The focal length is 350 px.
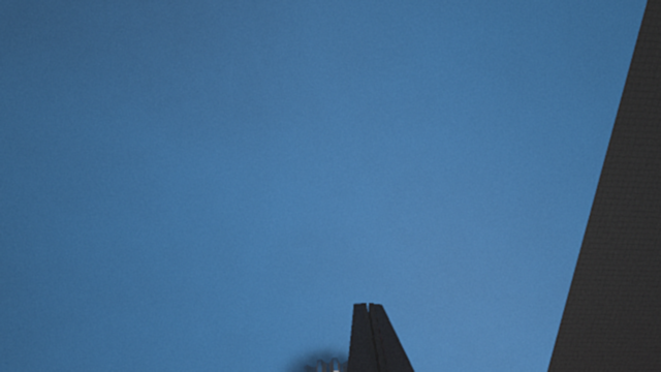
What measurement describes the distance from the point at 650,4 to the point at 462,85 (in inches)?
49.56

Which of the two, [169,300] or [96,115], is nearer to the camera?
[96,115]

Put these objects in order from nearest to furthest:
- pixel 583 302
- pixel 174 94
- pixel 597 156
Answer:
pixel 174 94
pixel 597 156
pixel 583 302

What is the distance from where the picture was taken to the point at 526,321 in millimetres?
236

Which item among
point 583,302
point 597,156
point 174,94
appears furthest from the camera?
point 583,302

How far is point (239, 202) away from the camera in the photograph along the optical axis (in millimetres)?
203

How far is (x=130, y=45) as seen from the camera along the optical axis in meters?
0.178

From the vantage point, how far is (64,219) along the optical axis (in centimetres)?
20.1

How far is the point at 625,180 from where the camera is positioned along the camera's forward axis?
115.1cm

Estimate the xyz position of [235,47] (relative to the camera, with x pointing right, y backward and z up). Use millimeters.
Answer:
(-48, -180, 71)

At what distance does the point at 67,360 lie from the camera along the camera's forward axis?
226 mm

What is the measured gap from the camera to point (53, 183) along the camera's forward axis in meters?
0.195

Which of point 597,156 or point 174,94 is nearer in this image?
point 174,94

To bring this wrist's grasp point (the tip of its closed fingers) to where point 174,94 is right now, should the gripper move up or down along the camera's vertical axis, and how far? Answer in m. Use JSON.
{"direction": "up", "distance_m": 0.092}

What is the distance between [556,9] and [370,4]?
98 millimetres

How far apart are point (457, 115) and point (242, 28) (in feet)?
0.404

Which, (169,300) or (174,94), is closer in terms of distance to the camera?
(174,94)

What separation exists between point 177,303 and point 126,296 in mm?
30

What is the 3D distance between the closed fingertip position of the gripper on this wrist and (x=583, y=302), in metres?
1.506

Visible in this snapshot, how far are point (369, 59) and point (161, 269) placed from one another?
171mm

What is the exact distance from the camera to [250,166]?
19.8cm

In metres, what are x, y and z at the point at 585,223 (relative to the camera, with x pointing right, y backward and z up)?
(0.158, -0.219, -0.023)

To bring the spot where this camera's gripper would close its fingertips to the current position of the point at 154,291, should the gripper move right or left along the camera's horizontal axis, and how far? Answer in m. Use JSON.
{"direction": "left", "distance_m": 0.121}

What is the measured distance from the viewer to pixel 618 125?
1099mm

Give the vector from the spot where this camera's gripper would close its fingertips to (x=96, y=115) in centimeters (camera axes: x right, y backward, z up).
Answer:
(-13.7, -6.0, 8.2)

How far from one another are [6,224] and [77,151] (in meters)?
0.063

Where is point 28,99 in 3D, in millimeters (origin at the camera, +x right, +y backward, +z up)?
(-156, -182, 45)
